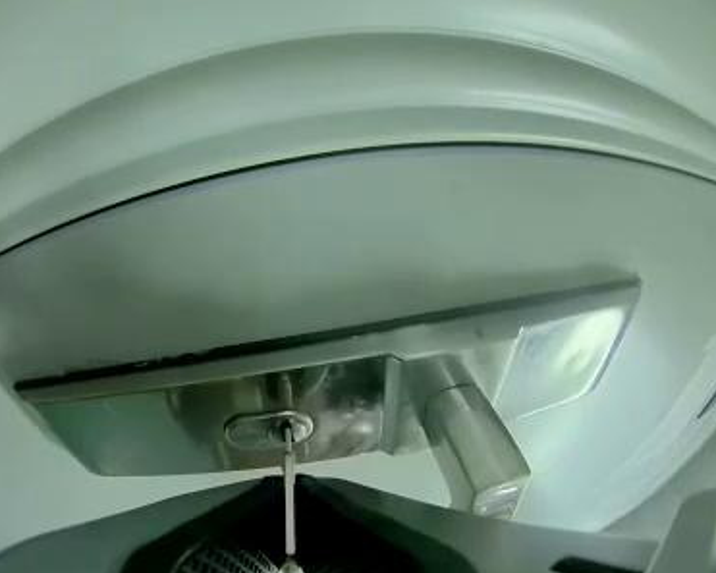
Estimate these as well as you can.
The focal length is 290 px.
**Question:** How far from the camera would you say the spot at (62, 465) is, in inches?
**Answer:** 4.1 in.

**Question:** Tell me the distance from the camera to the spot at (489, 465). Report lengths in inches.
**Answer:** 3.2 in.

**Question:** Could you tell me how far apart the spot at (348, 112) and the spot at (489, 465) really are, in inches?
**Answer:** 4.3 in.

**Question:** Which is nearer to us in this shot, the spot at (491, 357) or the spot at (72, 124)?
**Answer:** The spot at (72, 124).

